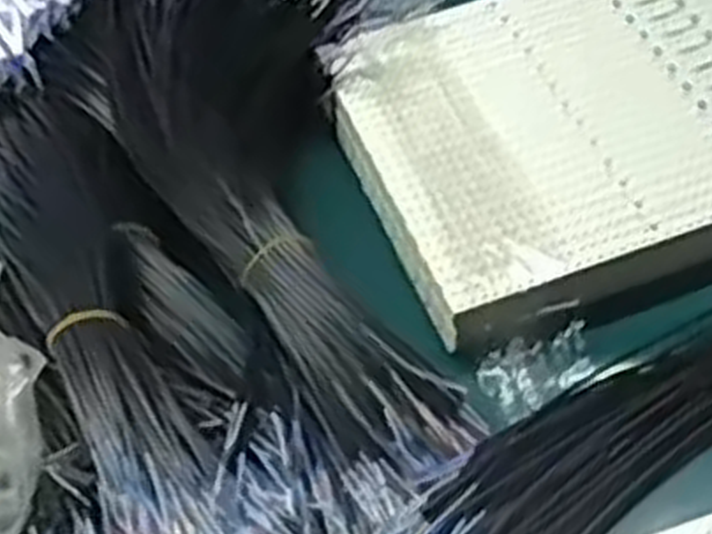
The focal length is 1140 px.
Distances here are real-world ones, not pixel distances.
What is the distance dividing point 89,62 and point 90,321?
0.190m

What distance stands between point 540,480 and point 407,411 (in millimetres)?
69

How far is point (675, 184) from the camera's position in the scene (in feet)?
1.977

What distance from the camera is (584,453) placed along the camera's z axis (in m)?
0.533

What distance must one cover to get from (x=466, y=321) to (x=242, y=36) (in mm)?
215

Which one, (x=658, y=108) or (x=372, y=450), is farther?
(x=658, y=108)

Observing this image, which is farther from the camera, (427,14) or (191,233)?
(427,14)

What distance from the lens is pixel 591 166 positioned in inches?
24.33

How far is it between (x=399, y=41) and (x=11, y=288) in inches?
10.59

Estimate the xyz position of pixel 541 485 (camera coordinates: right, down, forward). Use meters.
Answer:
(0.086, 0.101, 0.518)

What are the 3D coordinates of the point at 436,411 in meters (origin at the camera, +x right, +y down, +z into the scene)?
(0.038, 0.068, 0.529)

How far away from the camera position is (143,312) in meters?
0.564

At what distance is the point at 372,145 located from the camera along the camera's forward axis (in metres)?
0.650

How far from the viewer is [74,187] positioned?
596mm

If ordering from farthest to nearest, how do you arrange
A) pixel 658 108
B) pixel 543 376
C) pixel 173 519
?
pixel 658 108 → pixel 543 376 → pixel 173 519

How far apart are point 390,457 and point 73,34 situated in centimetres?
31.5

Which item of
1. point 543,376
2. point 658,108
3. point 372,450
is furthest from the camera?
point 658,108

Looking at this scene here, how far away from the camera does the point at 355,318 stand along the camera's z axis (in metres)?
0.540

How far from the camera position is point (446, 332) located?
0.585m

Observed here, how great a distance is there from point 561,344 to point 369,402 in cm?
11.8

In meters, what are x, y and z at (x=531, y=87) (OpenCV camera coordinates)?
(0.104, -0.106, 0.671)

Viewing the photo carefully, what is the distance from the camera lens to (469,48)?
2.269ft

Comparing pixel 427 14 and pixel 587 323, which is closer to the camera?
pixel 587 323
